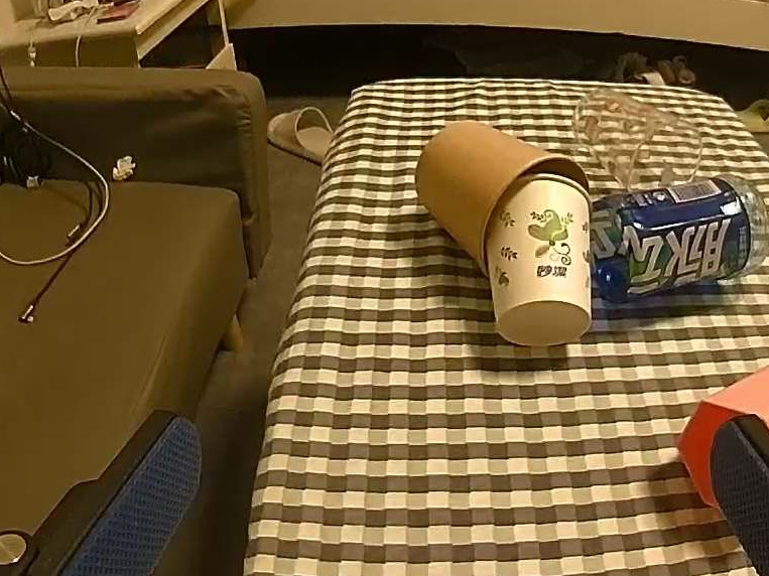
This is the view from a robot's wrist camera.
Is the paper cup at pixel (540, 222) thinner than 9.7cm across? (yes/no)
Yes.
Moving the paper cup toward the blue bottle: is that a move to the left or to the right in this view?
Right.
